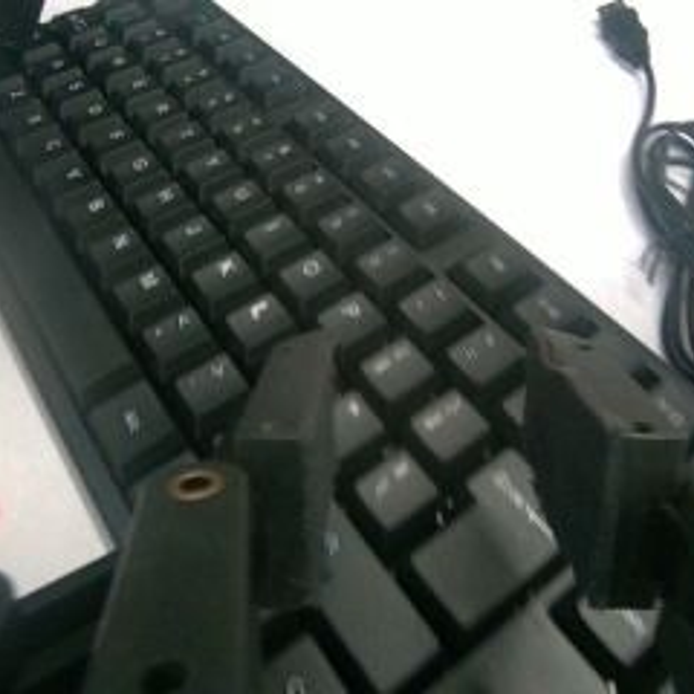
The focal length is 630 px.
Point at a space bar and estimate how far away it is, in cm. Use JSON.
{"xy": [88, 354], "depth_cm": 15.9}
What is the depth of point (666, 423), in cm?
7.4
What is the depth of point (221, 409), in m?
0.147
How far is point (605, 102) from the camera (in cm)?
25.4
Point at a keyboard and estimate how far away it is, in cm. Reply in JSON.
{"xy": [198, 218], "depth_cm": 18.6}
